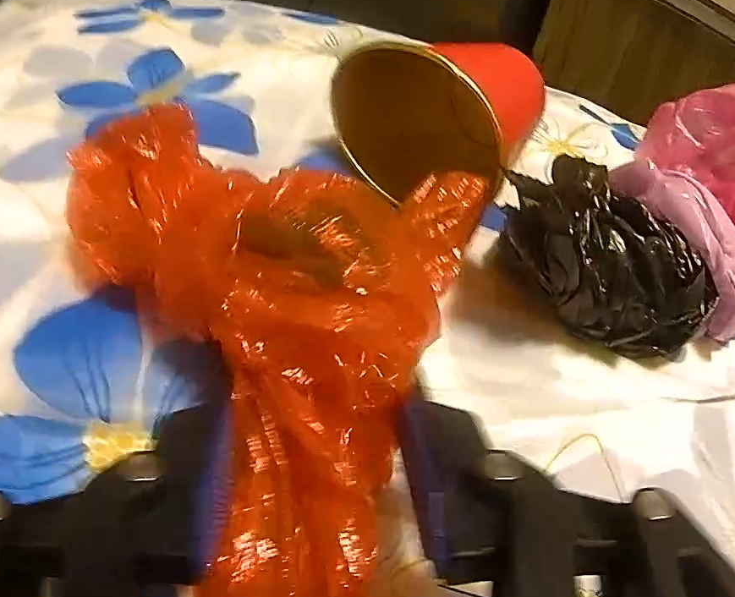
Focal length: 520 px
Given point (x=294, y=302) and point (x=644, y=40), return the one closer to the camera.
point (x=294, y=302)
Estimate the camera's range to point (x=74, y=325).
about 12.8 centimeters
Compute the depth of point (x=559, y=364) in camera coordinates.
about 16.6 centimeters
